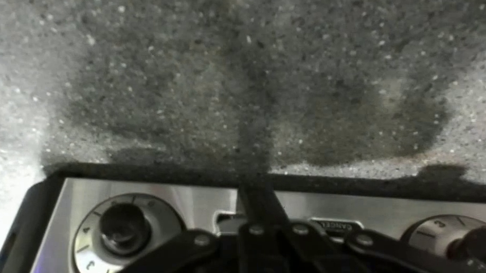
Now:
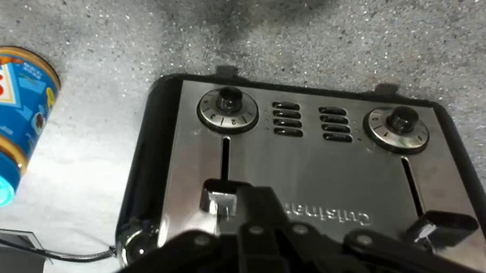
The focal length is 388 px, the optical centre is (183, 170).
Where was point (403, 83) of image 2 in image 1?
[476, 163]
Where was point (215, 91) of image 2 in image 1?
[104, 208]
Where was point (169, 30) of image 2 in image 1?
[15, 101]
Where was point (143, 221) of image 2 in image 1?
moved
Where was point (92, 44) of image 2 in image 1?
out of view
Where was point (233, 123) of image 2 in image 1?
out of view
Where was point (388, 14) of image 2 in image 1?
[436, 42]
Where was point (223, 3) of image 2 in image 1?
[86, 50]
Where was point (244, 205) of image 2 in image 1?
on the gripper
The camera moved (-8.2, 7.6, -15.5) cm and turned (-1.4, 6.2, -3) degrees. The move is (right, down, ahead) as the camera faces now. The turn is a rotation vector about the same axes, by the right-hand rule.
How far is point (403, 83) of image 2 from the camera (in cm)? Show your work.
Match in image 1: (476, 163)
Lens distortion: small
With the camera's turn undone = (476, 163) rotated by (1.4, -6.2, 3) degrees = (415, 168)
Disparity in y = 168 − 83 = 85 px
Pixels from centre = 168 − 170 = -2 px
Depth = (focal length × move down − pixels from centre × move ahead) / disparity = (388 × 7.6 − (-2) × (-15.5)) / 85 = (2948.8 − 31) / 85 = 2917.8 / 85 = 34.3 cm
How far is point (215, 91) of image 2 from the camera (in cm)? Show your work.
Match in image 1: (104, 208)
Lens distortion: small
With the camera's turn undone = (104, 208) rotated by (1.4, -6.2, 3) degrees = (58, 194)
Disparity in x = 58 − 215 = -157 px
Pixels from centre = 58 − 183 = -125 px
Depth = (focal length × move right − pixels from centre × move ahead) / disparity = (388 × (-8.2) − (-125) × (-15.5)) / (-157) = (-3181.6 − 1937.5) / (-157) = -5119.1 / (-157) = 32.6 cm
